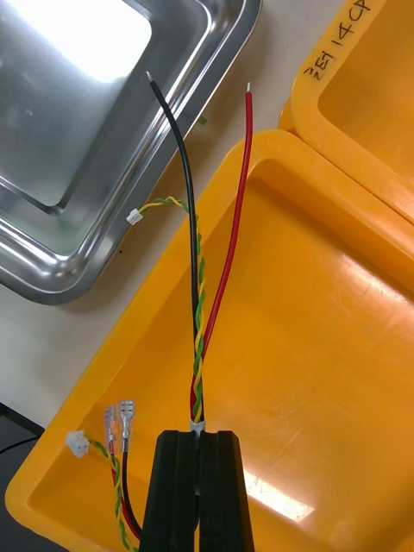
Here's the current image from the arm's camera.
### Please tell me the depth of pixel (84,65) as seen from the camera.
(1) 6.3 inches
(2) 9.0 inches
2

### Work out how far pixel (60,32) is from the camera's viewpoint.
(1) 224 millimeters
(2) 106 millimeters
1

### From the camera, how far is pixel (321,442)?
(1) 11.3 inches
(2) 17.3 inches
1

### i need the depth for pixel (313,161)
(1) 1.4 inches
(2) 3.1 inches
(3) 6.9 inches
3

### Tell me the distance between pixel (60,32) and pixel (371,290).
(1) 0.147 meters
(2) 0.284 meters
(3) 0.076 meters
2

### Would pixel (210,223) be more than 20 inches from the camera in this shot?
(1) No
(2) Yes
1

